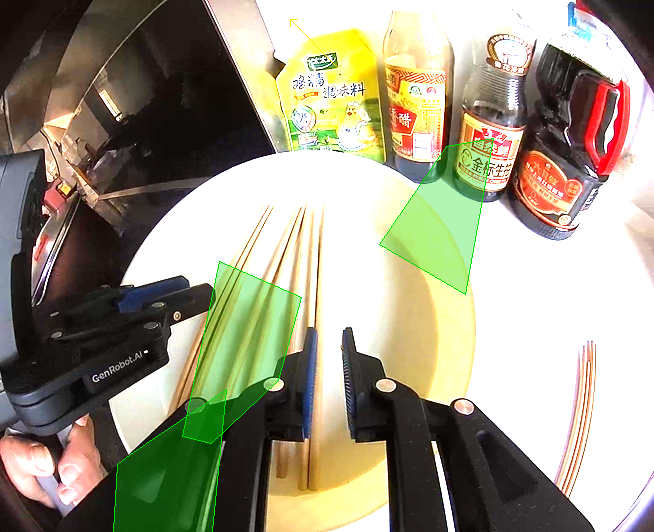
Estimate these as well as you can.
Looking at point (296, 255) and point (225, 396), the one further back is point (296, 255).
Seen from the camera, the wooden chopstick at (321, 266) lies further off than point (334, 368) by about 3.6 centimeters.
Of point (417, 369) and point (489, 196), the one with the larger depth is point (489, 196).
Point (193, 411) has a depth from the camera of 6.1 centimeters.
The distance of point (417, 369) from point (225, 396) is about 14.2 centimeters.
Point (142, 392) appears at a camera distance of 16.6 centimeters.
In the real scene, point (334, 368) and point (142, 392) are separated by 18.0 centimeters, point to point.
